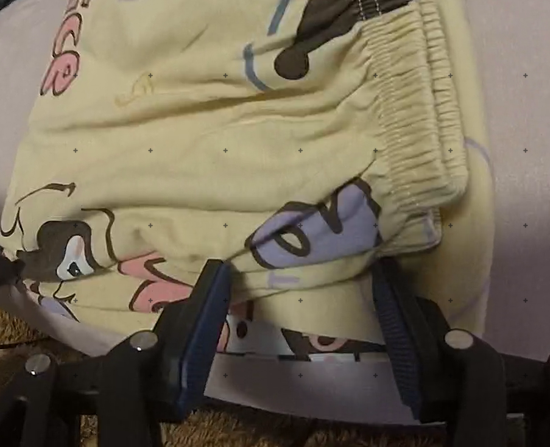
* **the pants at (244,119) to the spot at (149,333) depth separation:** 5 centimeters.
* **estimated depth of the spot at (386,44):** 10 centimeters.
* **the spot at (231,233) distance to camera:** 13 centimeters.
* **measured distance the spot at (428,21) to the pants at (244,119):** 8 centimeters.
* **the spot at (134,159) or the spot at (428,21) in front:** The spot at (428,21).
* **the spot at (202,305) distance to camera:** 10 centimeters.
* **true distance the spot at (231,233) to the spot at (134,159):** 6 centimeters.
